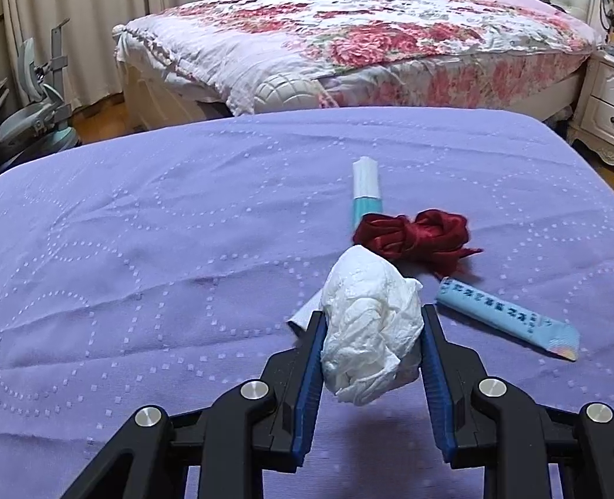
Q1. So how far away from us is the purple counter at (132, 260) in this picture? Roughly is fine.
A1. 9 inches or so.

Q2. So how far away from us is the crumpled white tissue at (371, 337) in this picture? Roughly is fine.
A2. 4 inches or so.

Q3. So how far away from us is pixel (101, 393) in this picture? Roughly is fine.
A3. 6 inches or so.

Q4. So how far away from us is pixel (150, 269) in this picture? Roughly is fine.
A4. 9 inches or so.

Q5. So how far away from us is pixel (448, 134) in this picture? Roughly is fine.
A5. 12 inches or so.

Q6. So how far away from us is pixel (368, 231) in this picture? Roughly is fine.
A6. 8 inches or so.

